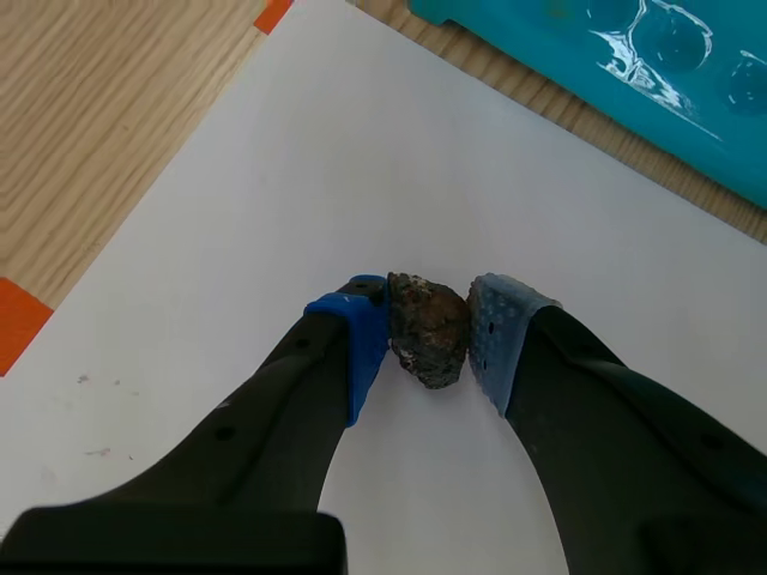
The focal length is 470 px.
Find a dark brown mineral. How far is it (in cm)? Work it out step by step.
Position in the image: (429, 322)
Opposite edges: (427, 280), (432, 388)
Size in the image = √((432 − 427)² + (388 − 280)²) = 108 px
True size ≈ 2.9 cm
Depth = focal length × true size ÷ size in the image = 470 × 2.9 ÷ 108 = 12.6 cm
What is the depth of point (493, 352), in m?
0.12
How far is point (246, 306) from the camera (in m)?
0.12
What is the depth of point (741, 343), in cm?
12.5
